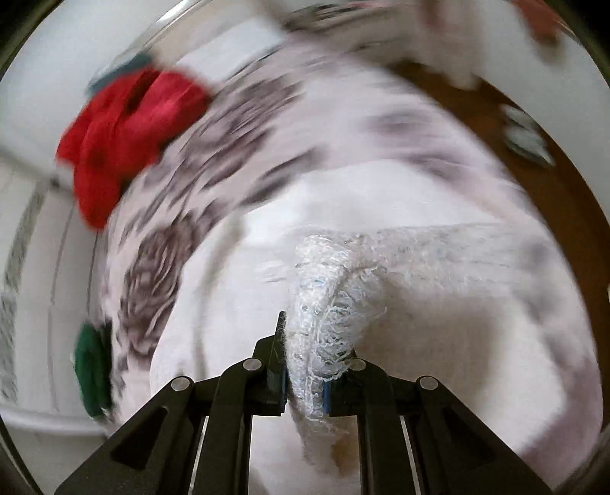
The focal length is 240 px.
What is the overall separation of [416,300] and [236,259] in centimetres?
20.5

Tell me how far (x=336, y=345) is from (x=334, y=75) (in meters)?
0.466

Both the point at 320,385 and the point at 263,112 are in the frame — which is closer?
the point at 320,385

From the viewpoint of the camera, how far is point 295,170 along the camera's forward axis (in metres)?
0.306

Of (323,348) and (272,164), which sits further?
(272,164)

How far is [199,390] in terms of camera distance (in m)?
0.073

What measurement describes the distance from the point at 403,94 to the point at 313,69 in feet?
0.747

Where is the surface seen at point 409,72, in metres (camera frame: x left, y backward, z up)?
(-0.175, -0.279, 0.320)

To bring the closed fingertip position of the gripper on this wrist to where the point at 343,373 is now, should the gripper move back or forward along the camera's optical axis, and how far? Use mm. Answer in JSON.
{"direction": "back", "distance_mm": 48}

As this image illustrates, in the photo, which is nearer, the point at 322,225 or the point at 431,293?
the point at 431,293

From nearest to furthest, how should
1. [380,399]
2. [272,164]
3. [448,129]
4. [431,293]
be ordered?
[380,399], [431,293], [448,129], [272,164]

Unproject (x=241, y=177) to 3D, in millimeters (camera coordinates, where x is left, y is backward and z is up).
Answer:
(100, -353, 134)

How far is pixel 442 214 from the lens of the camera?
185mm

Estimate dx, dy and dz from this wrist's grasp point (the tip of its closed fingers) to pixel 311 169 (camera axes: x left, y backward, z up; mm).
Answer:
(-7, -164, 156)

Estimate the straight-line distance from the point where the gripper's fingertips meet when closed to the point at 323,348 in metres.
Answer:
0.049

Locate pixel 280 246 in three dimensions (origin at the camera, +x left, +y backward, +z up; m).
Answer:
(0.027, -0.258, 0.017)

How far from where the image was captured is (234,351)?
239 mm

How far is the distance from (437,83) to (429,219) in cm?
26.5

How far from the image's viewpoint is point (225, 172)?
0.379 m

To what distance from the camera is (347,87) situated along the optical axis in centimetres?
32.0

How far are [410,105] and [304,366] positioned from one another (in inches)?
13.71

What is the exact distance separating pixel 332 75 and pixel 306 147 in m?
0.198

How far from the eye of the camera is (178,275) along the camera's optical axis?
35.2cm

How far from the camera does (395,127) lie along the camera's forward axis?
258mm

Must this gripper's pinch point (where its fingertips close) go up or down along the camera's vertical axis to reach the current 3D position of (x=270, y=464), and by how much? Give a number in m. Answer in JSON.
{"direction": "down", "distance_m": 0.172}

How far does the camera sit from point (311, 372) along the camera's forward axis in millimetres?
80

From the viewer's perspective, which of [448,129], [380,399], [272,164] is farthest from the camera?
[272,164]
